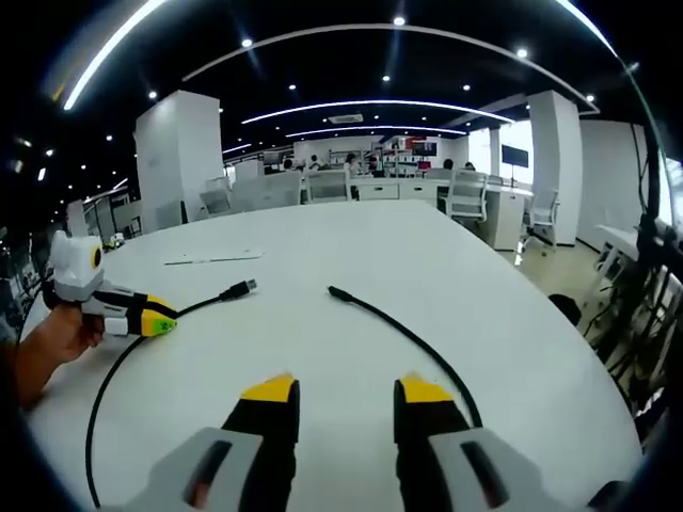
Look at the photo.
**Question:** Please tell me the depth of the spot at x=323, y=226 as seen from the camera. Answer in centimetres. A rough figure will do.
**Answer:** Estimated at 57 cm.

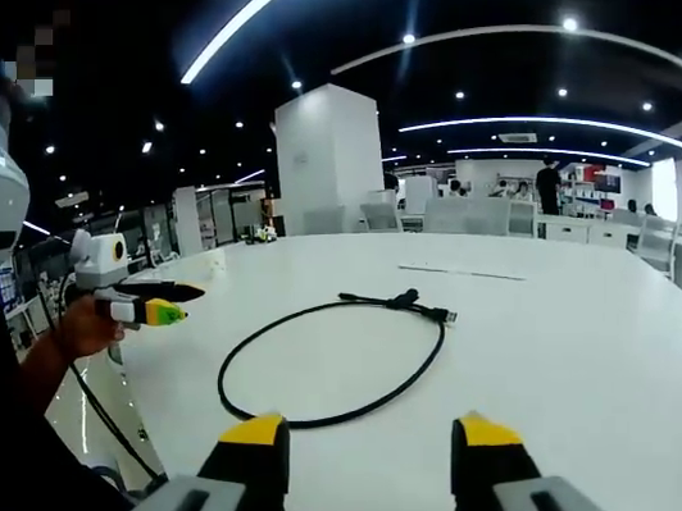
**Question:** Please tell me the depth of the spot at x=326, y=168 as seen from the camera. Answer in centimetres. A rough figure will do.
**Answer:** Estimated at 305 cm.

